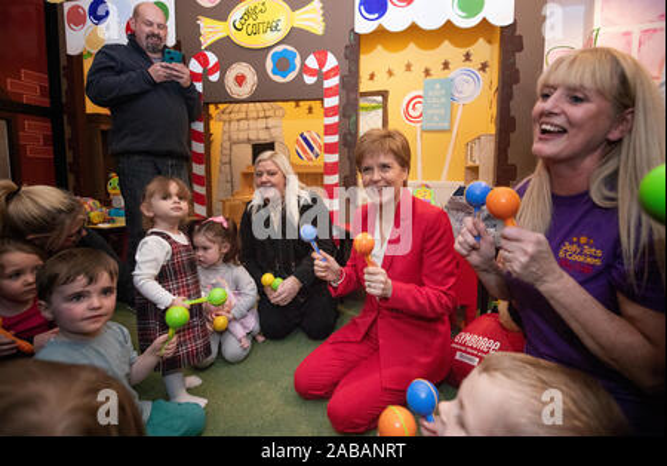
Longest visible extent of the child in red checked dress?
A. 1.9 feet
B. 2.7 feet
B
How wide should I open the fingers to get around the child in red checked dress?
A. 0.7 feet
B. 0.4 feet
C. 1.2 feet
A
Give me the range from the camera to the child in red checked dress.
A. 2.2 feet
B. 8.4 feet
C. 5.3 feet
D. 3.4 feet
C
